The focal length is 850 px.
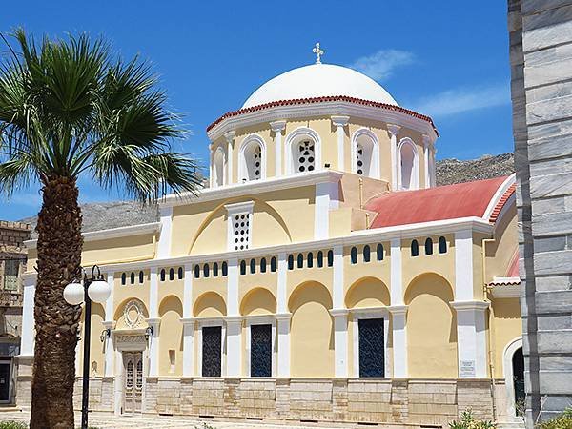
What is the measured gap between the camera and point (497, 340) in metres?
20.6

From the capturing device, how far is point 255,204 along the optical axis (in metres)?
25.8

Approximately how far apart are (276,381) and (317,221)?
4.66 meters

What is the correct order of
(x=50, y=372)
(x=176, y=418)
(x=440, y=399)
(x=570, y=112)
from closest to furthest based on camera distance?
(x=570, y=112) → (x=50, y=372) → (x=440, y=399) → (x=176, y=418)

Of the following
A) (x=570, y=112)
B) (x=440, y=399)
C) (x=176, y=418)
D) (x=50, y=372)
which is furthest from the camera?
(x=176, y=418)

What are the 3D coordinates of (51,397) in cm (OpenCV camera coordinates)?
(-349, 271, 1262)

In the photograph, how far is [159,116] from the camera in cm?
1388

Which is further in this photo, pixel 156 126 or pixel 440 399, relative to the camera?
pixel 440 399

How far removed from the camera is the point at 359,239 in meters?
22.6

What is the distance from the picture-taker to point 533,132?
9023 mm

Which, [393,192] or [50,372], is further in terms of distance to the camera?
[393,192]

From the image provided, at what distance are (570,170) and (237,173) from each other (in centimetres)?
1908

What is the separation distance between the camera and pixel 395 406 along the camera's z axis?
2148 centimetres

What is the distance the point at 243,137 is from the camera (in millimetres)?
27219

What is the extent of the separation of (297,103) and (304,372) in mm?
8248

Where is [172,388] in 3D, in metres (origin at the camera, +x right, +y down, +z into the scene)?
(-3.56, 5.44, 26.56)

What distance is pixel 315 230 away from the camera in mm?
24000

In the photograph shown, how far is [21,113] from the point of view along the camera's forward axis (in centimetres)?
1312

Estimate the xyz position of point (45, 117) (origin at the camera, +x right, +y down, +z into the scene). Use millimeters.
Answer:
(-3742, -1504, 13211)

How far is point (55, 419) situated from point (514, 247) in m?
13.3

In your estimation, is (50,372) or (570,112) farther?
(50,372)

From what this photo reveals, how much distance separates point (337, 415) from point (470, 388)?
3.89 meters

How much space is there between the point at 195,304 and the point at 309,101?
23.6 feet
